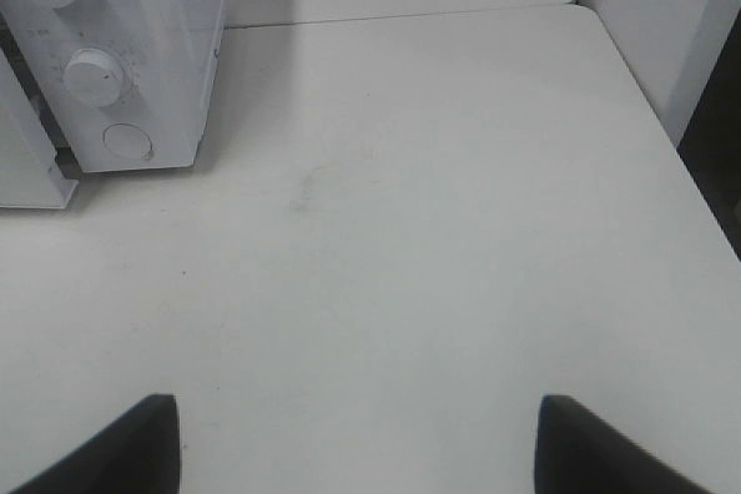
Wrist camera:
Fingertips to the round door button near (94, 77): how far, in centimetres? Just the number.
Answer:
39.9
